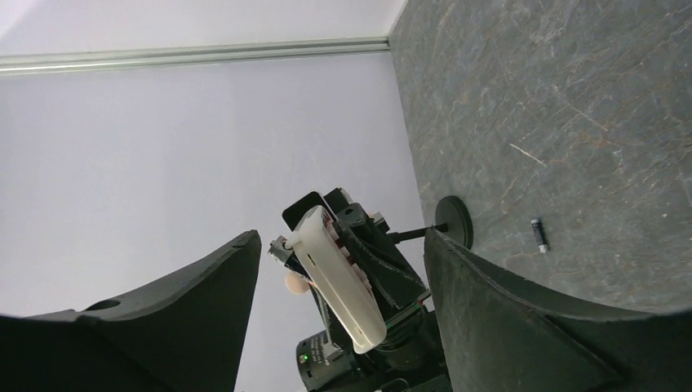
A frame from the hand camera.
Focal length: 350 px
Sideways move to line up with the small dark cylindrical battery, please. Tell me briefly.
Close to 9.8 inches to the right.
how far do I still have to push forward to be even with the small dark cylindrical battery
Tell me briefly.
6.9 inches in the pointing direction.
